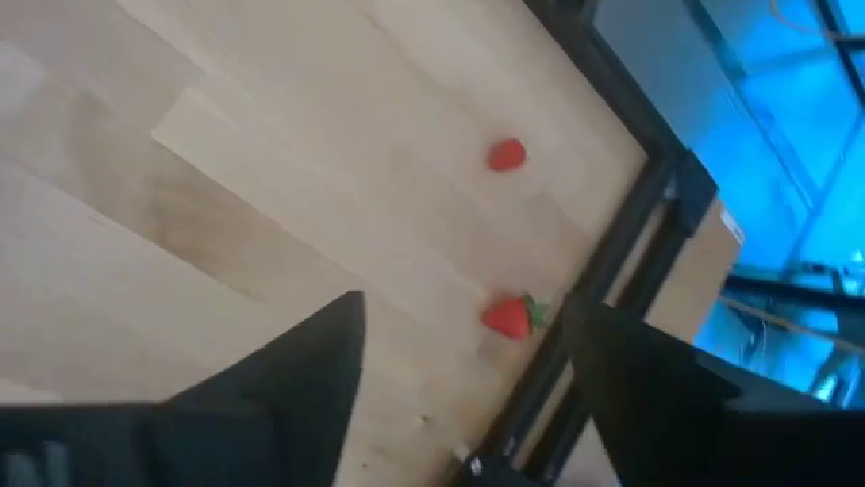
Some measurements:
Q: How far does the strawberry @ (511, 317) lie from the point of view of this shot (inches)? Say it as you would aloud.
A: thirteen inches
